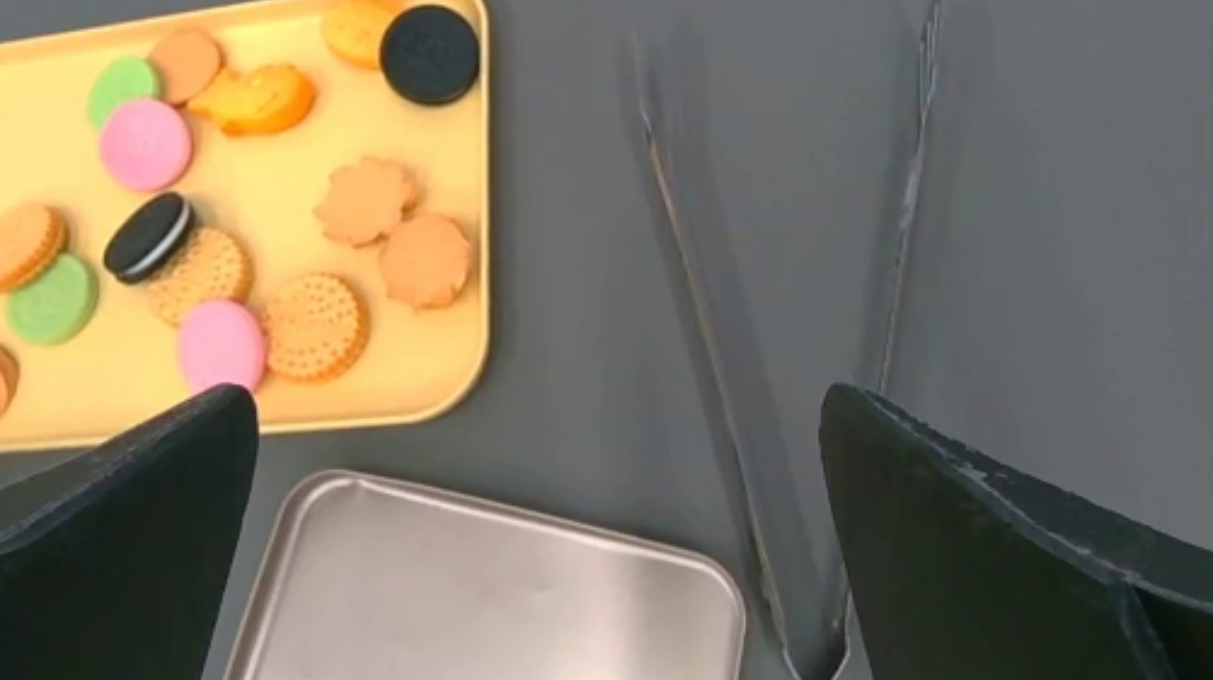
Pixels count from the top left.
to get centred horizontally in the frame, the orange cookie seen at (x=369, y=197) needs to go right.
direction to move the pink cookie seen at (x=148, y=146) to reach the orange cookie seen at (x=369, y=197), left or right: right
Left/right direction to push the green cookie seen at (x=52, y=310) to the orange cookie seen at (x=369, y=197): right.
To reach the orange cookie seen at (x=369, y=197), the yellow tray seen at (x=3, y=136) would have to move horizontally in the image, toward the right.
